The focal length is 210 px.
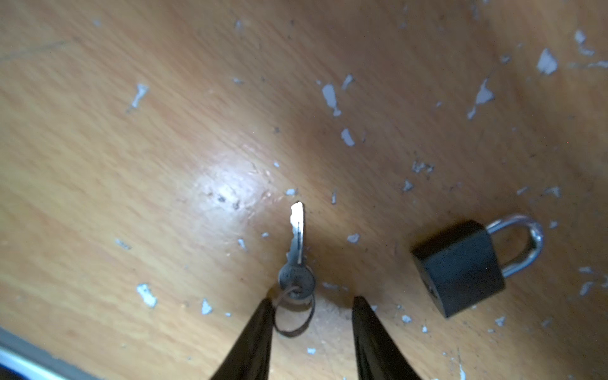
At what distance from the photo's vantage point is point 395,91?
0.080m

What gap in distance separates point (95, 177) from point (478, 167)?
0.498ft

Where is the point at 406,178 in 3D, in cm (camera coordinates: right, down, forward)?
(3.9, -0.3, 8.8)

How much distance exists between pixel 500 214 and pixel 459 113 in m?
0.048

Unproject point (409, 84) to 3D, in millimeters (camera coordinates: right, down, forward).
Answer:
(37, -36, 79)

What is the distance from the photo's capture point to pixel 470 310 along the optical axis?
10.5cm

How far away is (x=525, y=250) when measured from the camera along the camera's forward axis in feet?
0.302

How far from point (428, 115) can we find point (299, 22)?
0.057m

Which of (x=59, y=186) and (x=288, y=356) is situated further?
(x=288, y=356)

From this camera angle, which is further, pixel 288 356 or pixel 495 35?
pixel 288 356

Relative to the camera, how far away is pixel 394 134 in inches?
3.27

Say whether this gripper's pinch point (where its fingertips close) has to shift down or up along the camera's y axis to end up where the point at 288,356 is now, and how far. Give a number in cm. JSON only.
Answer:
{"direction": "down", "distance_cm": 2.8}

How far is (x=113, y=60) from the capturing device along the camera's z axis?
7.2 centimetres

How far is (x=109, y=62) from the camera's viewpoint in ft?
0.237

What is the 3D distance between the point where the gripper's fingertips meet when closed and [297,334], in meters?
0.018

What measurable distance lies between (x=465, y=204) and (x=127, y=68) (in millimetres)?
138

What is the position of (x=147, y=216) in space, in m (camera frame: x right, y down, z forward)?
(-0.066, 0.011, 0.085)

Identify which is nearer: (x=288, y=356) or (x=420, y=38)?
(x=420, y=38)

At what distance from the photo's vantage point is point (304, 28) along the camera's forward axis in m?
0.073

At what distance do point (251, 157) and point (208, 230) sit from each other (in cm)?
3.4

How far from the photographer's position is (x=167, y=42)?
7.2cm

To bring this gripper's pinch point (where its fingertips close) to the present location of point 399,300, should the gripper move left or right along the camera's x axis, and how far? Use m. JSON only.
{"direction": "right", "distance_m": 0.043}

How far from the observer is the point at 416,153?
0.280ft

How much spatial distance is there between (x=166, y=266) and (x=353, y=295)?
0.083 metres

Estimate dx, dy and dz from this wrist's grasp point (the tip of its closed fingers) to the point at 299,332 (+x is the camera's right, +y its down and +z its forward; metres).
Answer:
(-0.005, 0.015, 0.008)
